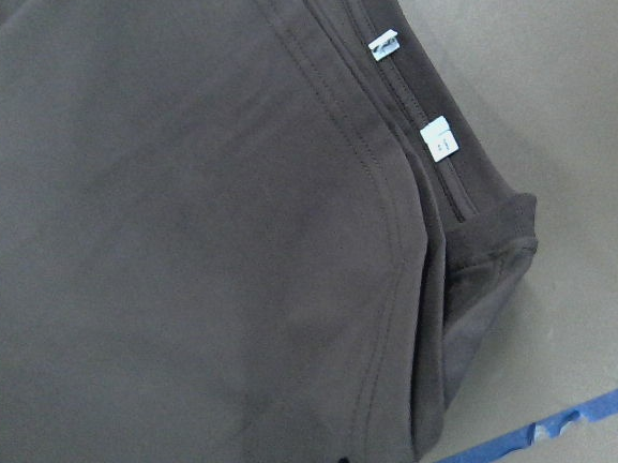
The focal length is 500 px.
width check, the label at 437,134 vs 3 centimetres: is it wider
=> no
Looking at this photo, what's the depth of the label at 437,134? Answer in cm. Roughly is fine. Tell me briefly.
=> I'd say 23 centimetres.
